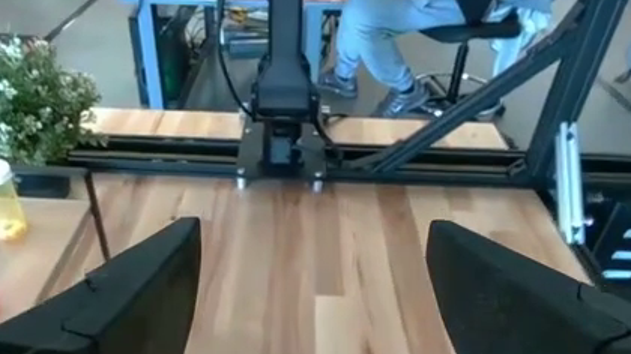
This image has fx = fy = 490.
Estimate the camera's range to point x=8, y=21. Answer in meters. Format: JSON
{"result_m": 3.285}
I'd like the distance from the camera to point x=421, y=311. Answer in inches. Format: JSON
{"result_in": 20.6}
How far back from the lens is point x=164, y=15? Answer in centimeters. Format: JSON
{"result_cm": 174.1}
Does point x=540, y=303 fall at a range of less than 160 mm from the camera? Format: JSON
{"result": true}
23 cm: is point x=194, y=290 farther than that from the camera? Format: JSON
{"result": false}
